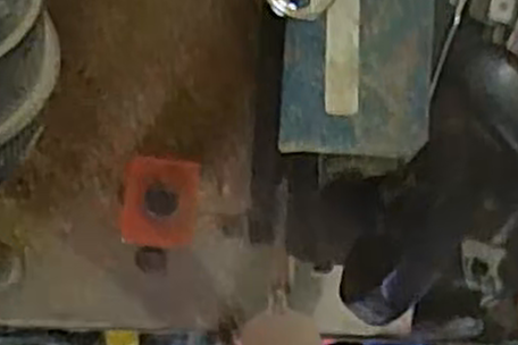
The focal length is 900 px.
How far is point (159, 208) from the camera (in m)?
0.224
